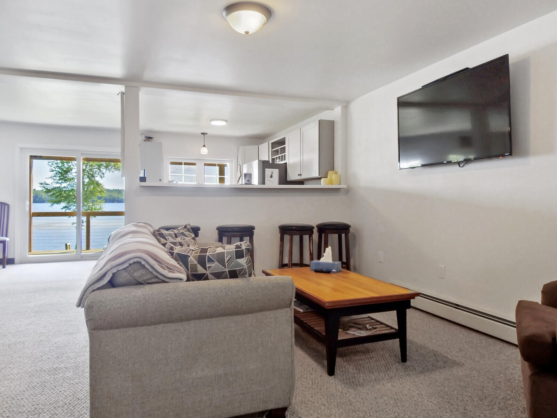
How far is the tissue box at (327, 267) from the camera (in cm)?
292.7
